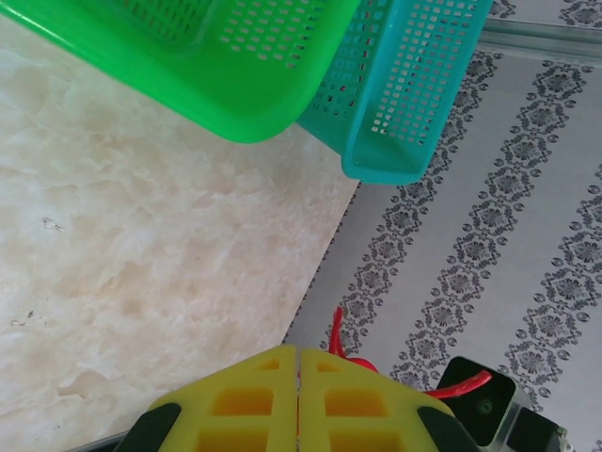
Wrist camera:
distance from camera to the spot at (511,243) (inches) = 22.8
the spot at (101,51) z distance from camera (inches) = 5.7
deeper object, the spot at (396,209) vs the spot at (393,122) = spot at (396,209)
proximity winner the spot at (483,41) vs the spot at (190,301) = spot at (190,301)
